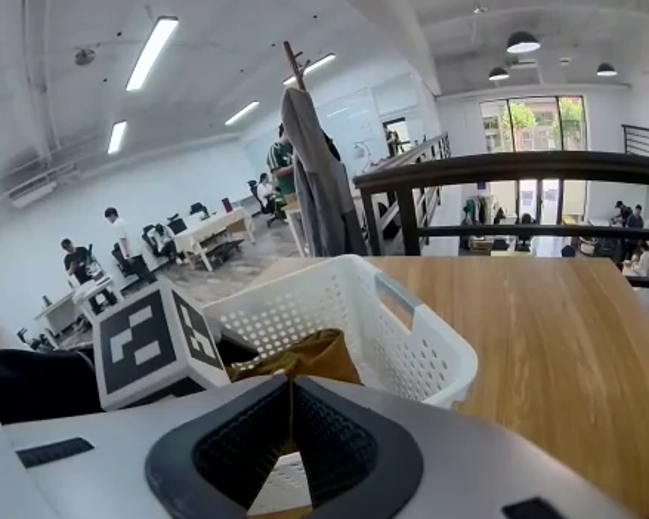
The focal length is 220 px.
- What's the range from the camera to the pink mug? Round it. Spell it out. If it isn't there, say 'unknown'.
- unknown
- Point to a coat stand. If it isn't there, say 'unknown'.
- [312, 179]
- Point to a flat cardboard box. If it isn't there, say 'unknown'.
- unknown
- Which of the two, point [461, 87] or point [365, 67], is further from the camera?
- Point [461, 87].
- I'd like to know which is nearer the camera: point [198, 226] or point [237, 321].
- Point [237, 321].
